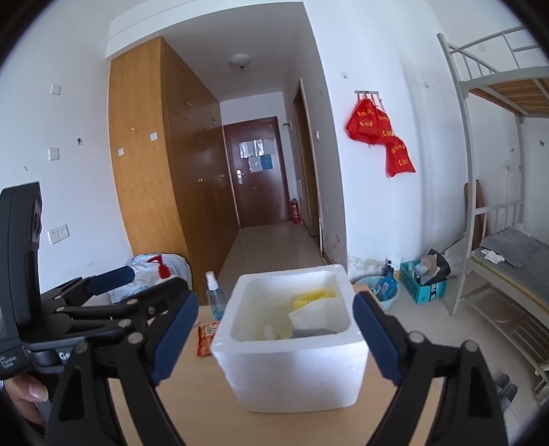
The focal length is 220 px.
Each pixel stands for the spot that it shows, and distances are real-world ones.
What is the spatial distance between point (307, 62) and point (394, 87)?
0.799 m

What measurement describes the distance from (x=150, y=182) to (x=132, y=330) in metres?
1.770

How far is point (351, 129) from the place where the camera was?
51.36 inches

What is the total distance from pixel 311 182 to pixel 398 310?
79.75 inches

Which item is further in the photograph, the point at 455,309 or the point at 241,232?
the point at 241,232

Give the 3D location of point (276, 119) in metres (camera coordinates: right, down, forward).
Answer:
(0.042, -1.928, 3.740)

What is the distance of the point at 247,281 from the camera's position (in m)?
0.343

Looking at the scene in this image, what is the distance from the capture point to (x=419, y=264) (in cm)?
151.0

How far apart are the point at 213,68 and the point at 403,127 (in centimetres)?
234.8

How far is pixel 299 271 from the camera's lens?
353 mm

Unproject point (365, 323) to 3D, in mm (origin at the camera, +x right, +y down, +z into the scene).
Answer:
(46, 50, 94)

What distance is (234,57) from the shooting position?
202.0 centimetres

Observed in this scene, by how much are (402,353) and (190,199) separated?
2.048 meters

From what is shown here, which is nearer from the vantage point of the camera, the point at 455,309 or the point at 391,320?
the point at 391,320

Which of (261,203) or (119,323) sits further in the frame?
(261,203)

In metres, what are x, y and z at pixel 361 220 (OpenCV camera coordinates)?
(0.649, -0.026, 1.549)

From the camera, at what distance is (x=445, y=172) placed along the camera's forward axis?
145.6 centimetres

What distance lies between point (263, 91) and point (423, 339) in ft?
13.850

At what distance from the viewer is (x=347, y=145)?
1410 millimetres

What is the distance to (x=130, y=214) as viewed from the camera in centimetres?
159.2

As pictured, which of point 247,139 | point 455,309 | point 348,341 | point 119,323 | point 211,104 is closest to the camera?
point 119,323

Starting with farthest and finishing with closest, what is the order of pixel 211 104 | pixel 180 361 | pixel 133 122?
pixel 211 104
pixel 133 122
pixel 180 361

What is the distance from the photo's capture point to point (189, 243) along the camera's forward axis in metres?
1.742
